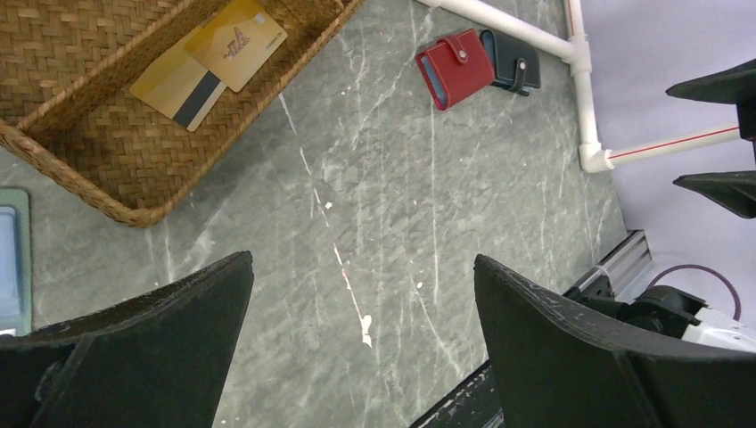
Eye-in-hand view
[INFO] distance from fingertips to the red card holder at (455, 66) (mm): 397
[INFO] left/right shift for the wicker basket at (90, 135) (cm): 21 left
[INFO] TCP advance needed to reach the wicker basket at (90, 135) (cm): 14
